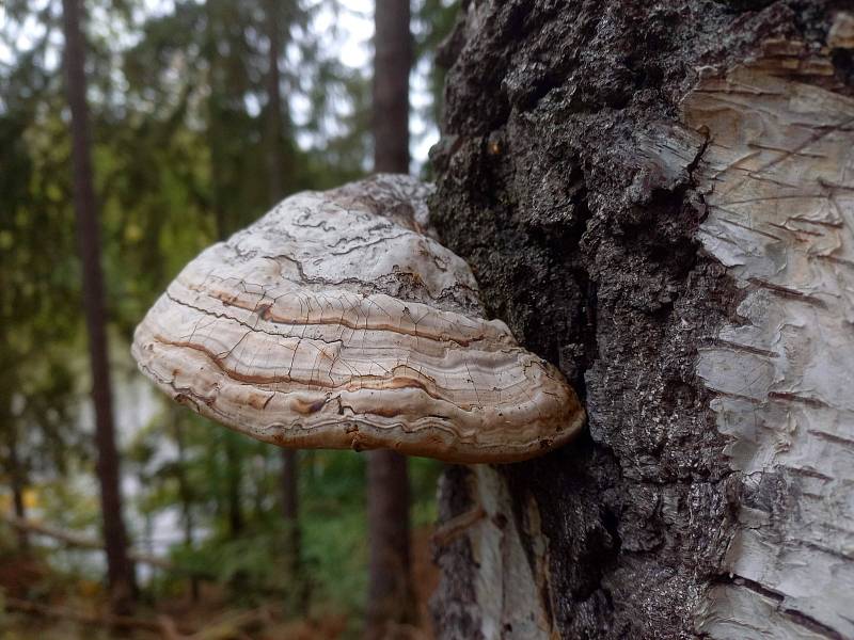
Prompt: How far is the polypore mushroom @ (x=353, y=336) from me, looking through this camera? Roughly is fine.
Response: 31 centimeters or so.

